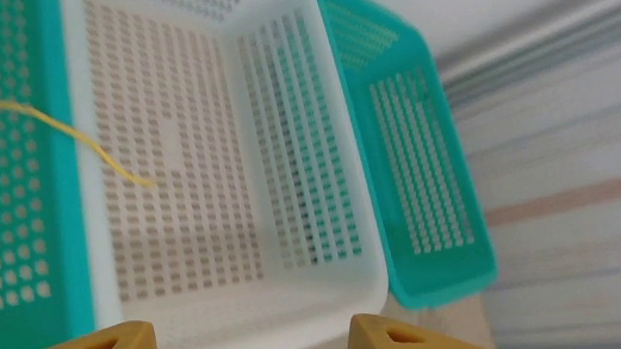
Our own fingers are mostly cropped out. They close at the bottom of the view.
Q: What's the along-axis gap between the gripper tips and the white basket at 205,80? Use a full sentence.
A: The axial distance from the jaws to the white basket at 205,80 is 38.7 centimetres.
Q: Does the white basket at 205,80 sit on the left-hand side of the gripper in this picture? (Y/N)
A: Y.
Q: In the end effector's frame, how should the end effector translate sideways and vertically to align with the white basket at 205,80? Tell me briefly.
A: You'd move 4.3 centimetres to the left and 5.4 centimetres down.
